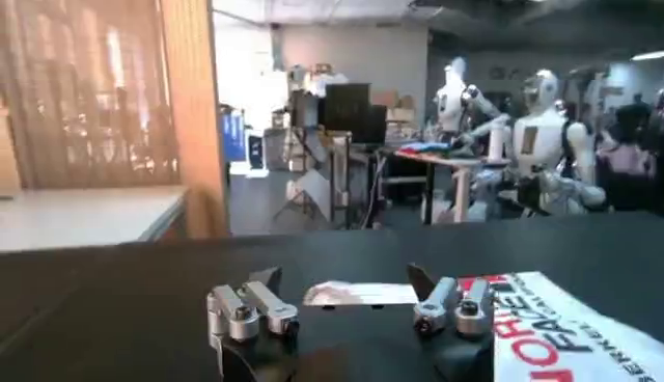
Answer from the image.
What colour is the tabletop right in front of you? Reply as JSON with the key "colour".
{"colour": "black"}
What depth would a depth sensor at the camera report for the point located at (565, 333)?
33 centimeters.
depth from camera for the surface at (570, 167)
196 centimeters.
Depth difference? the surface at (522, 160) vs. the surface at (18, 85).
93 centimeters.
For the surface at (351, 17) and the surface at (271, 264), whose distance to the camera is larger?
The surface at (351, 17).
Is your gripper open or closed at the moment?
It's open.
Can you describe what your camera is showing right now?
I see a dark tabletop with my gripper's fingers and some white material with red and black lettering on it, and behind it a cluttered workshop with white humanoid robots and desks.
